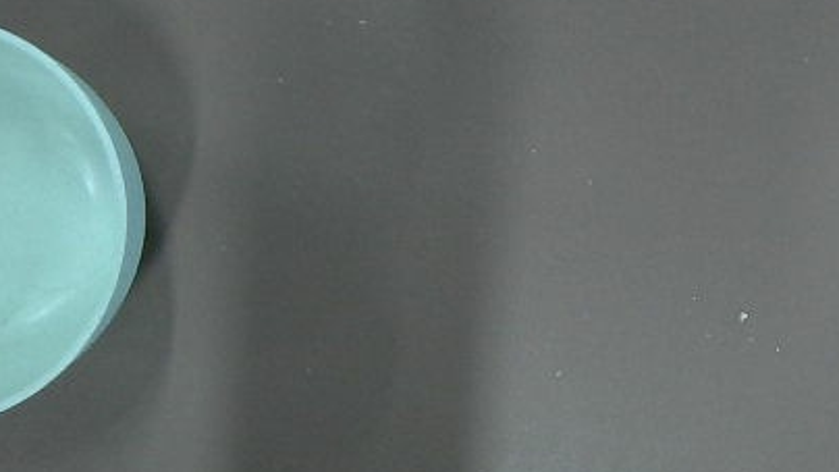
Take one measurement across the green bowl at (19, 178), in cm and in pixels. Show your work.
Actual size ≈ 12.1 cm
Edge pixels: (19, 38), (19, 404)
Size in the image = 404 - 38 = 366 px
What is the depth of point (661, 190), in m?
0.363
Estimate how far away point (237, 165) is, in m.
0.368
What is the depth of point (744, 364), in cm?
36.0
